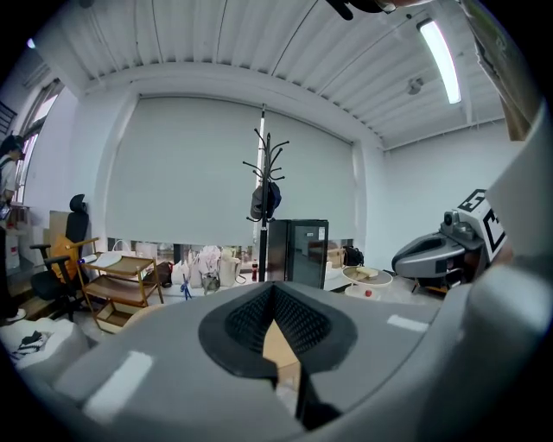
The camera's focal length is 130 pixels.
In this image, the depth of the surface at (183, 248) is roughly 1.20 m.
The camera sees the surface at (362, 187) at a depth of 2.01 m.
Relative to the camera, the surface at (241, 243) sits at a depth of 1.40 m.
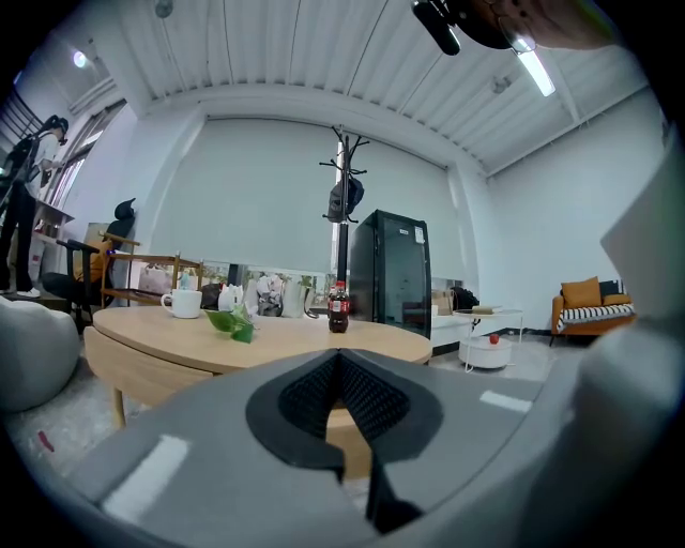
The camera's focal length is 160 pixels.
In this image, the depth of the surface at (222, 290) is roughly 1.01 m.
The camera sees the surface at (392, 146) at a depth of 1.84 m.
Relative to the camera, the surface at (200, 314) sits at a depth of 0.50 m.
